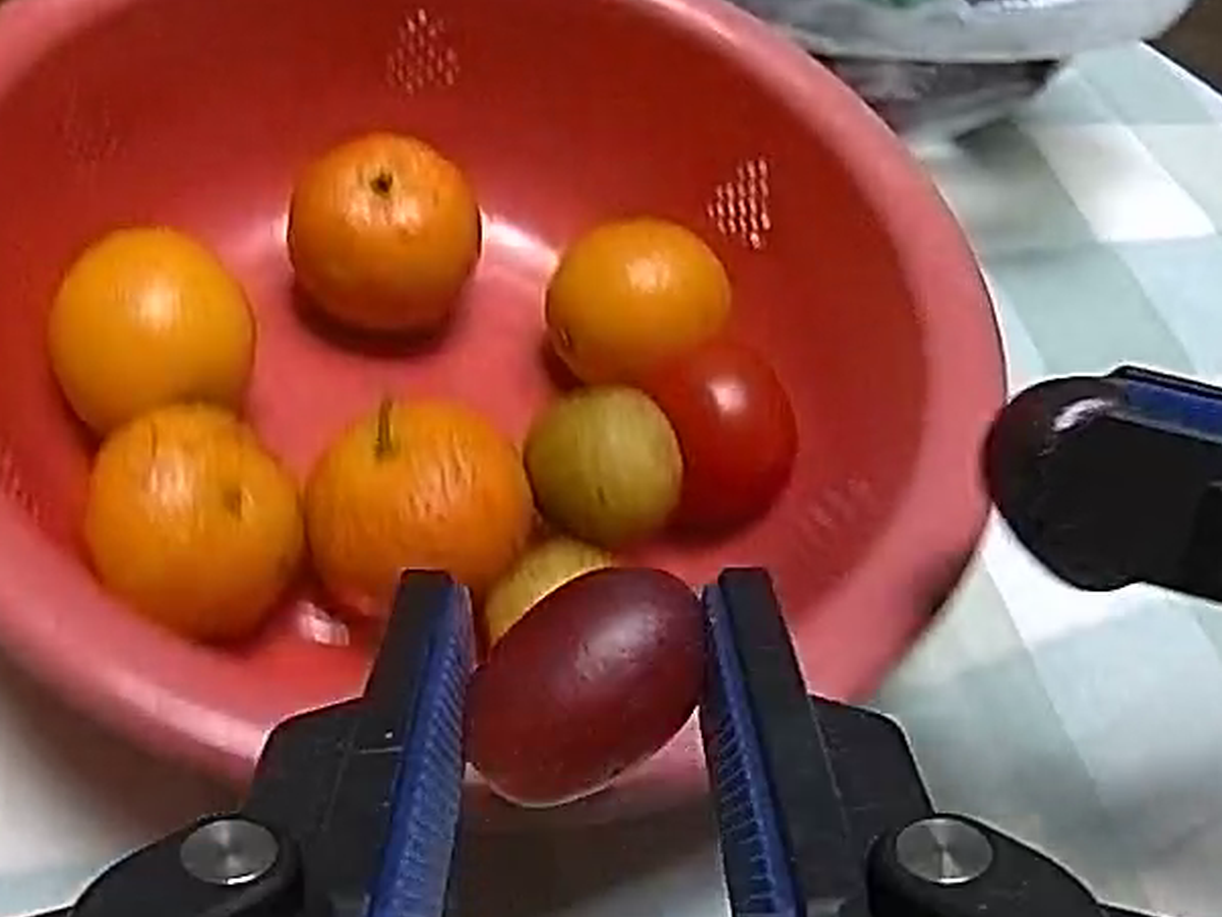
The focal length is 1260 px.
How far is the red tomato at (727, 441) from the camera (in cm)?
23.4
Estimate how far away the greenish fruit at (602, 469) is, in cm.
21.0
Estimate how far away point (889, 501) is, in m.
0.196
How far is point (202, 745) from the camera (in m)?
0.136
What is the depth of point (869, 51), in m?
0.296
